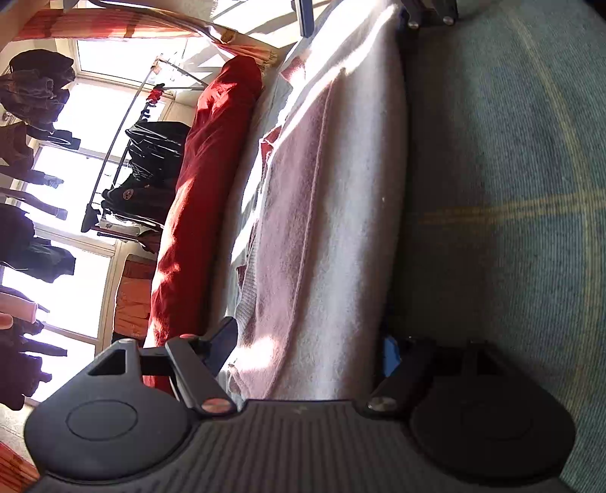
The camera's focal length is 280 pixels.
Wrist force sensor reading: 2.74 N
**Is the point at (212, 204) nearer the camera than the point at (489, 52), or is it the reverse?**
the point at (489, 52)

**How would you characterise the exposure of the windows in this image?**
Overexposed and very bright

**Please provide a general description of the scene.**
The view is tilted sideways and shows a room with garments hanging in front of bright windows. A pale grey and pinkish fabric lies beside a checked, blue-green cloth, with a long red fabric item behind it. Parts of a dark gripper are visible along the bottom edge.

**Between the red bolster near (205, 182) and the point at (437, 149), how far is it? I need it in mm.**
approx. 603 millimetres

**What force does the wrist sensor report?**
2.74 N

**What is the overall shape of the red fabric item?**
Long and roughly cylindrical

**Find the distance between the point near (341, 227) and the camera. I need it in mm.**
approx. 168 millimetres

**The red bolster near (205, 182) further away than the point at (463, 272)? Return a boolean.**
true

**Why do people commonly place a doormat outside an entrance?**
It allows people to wipe dirt and moisture from their shoes before entering.

